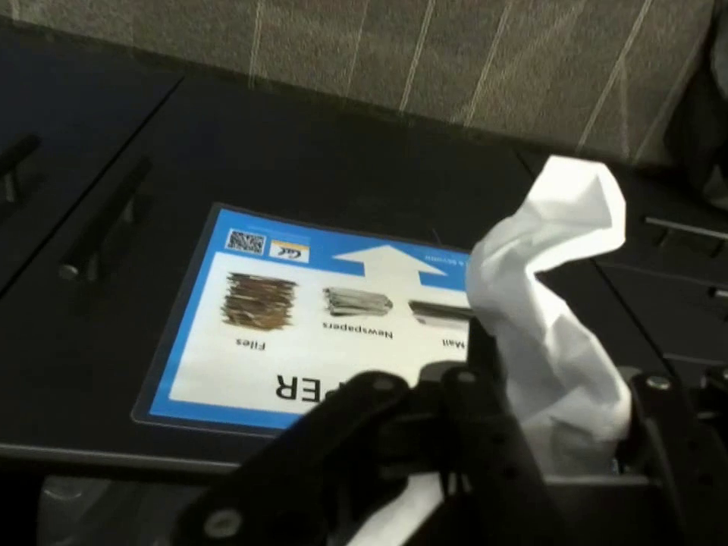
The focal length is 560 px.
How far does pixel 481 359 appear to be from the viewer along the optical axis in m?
0.146

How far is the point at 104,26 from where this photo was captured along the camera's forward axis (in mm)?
787

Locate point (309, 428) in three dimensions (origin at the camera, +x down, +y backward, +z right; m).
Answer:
(0.030, -0.107, -0.010)

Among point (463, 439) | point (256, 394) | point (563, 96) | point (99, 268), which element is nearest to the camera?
point (463, 439)

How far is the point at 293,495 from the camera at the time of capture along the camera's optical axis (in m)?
0.089

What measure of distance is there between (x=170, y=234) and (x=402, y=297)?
0.572ft

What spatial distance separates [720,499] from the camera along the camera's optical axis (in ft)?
0.256

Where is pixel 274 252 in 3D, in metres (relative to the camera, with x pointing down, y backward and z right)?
(-0.016, -0.425, -0.067)

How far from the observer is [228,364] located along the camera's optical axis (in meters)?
0.319

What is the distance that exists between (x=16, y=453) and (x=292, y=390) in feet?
0.419

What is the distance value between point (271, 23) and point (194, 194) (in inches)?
17.07

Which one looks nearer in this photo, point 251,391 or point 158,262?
point 251,391

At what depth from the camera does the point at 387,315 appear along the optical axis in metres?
0.391

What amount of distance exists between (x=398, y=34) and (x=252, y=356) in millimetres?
633

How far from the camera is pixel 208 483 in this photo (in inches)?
10.75

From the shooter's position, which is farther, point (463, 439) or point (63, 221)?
point (63, 221)

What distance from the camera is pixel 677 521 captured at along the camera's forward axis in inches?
2.93

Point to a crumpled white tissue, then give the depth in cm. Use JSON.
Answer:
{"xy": [555, 311], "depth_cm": 13.4}
